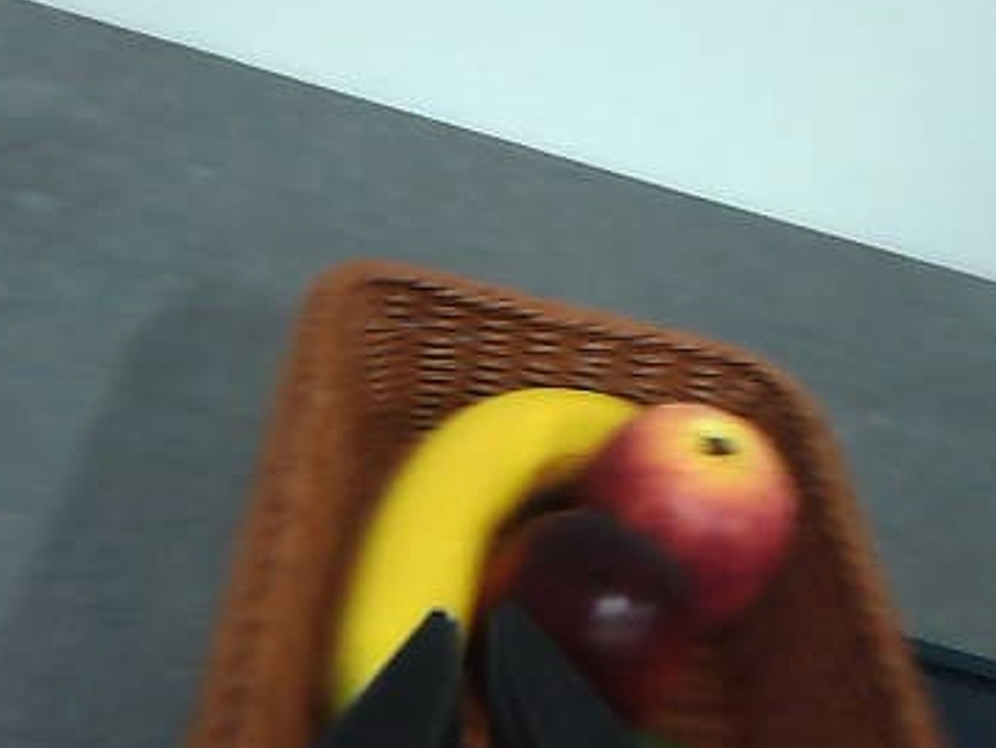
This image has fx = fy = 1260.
the banana at (447,517) offset from fingertips along pointing direction (cm): 23
